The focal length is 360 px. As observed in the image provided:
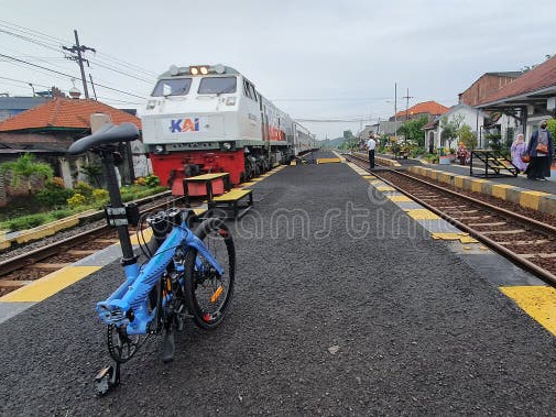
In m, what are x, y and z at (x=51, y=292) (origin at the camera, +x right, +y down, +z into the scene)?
(-2.07, 0.77, 3.53)

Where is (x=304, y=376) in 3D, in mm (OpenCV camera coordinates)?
(156, 934, 1976)

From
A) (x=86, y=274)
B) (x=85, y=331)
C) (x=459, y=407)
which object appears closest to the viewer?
(x=459, y=407)

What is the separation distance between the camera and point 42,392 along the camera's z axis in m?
2.08

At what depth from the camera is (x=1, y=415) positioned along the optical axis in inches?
75.7

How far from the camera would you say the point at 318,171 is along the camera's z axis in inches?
623

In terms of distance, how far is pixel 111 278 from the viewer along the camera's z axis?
12.4ft

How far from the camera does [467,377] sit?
6.02ft

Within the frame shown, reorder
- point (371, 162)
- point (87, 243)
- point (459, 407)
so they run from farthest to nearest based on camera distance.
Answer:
1. point (371, 162)
2. point (87, 243)
3. point (459, 407)

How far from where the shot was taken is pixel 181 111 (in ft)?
29.7

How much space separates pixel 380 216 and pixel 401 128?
52553 millimetres

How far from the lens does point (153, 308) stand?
87.3 inches

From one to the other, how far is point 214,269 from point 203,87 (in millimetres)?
8337

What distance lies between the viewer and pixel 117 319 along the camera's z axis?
6.23 feet

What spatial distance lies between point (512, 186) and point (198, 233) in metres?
8.35

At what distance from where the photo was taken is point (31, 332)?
2775 millimetres

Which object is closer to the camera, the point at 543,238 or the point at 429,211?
the point at 543,238

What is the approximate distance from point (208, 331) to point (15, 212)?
43.6 feet

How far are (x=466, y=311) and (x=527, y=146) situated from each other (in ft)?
36.6

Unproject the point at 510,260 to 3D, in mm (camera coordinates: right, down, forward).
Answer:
(2461, 547, 3545)

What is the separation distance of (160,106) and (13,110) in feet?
175

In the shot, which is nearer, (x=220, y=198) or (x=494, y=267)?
(x=494, y=267)

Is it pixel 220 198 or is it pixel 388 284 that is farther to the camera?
pixel 220 198
